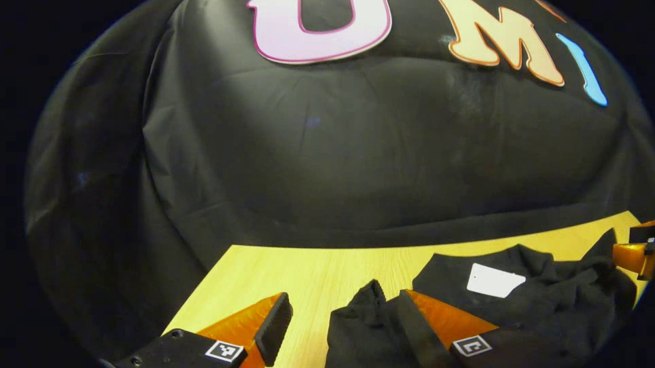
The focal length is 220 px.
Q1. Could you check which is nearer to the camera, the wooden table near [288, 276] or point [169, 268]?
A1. The wooden table near [288, 276].

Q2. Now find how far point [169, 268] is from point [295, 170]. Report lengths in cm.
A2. Best guess: 47.4 centimetres.

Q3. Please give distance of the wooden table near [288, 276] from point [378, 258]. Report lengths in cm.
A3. Estimated: 13.9 centimetres.

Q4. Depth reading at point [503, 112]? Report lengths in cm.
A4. About 27.8 centimetres from the camera.

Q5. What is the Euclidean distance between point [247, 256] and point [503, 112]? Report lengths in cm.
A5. The distance is about 55.5 centimetres.

